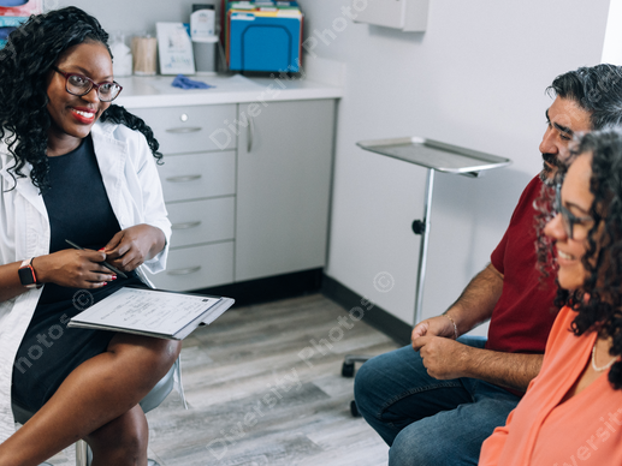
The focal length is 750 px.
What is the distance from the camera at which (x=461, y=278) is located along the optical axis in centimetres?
267

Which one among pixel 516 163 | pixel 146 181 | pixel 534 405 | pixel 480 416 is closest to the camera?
pixel 534 405

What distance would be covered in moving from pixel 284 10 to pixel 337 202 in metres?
0.85

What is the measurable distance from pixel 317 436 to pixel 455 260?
0.81 m

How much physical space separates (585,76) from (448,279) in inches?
52.6

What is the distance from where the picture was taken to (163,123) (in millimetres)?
2837

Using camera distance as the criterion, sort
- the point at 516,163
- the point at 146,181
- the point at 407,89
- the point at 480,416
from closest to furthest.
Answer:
the point at 480,416 < the point at 146,181 < the point at 516,163 < the point at 407,89

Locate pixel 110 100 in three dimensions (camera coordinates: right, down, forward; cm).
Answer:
(-44, -29, 168)

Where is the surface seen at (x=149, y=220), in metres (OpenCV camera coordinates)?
(-0.39, -0.03, 1.84)

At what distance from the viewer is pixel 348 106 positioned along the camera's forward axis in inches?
124

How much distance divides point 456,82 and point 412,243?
66 centimetres

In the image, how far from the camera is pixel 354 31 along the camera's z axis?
3.06 m

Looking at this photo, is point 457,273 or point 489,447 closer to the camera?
point 489,447

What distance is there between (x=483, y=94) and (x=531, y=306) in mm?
1103

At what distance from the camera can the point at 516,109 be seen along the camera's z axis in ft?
7.75

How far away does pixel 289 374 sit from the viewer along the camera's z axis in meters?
2.74

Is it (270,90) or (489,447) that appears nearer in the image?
(489,447)

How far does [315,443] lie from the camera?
232 cm

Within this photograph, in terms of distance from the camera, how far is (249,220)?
3.16 metres

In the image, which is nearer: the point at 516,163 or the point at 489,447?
the point at 489,447

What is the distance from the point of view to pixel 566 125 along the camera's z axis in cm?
150

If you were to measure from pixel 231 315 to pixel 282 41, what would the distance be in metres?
1.20

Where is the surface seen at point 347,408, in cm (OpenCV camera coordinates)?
(12, 60, 254)
